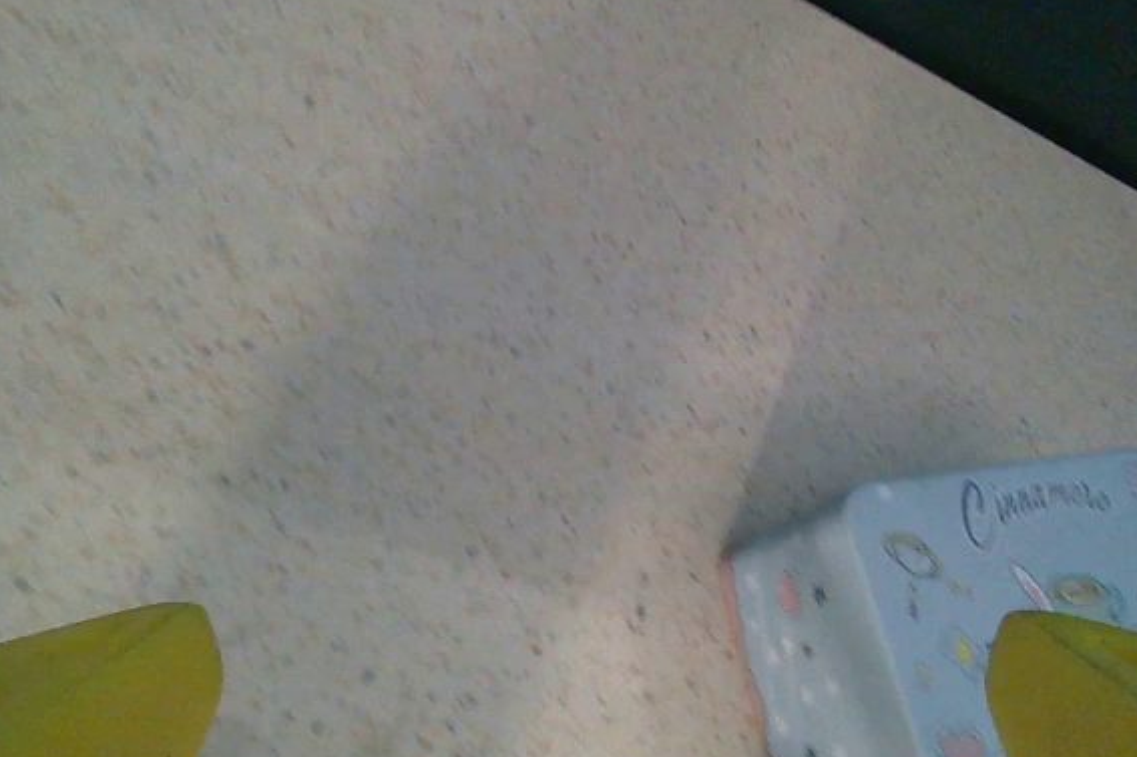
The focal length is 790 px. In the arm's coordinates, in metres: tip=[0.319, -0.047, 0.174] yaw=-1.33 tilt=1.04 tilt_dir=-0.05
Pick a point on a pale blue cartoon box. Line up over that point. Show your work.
Pale blue cartoon box: pixel (955, 625)
Spot straight below the gripper: (352, 729)
Gap right in the picture ≈ 0.160 m
Gap up in the picture ≈ 0.030 m
Picture right, in the arm's axes = (cos(yaw), sin(yaw)) = (cos(-1.33), sin(-1.33)) = (0.238, -0.971)
Picture up, in the arm's axes = (-sin(yaw), cos(yaw)) = (0.971, 0.238)
Move = gap right × picture right + gap up × picture up = 0.160 × (0.238, -0.971) + 0.030 × (0.971, 0.238) = (0.067, -0.148) m
Goal = tip + move = (0.319, -0.047) + (0.067, -0.148) = (0.386, -0.195) m
Distance to move = √(0.067² + (-0.148)²) = 0.162 m
Lined up to begin with (within 0.02 m)? 0.162 ≥ 0.02, so no
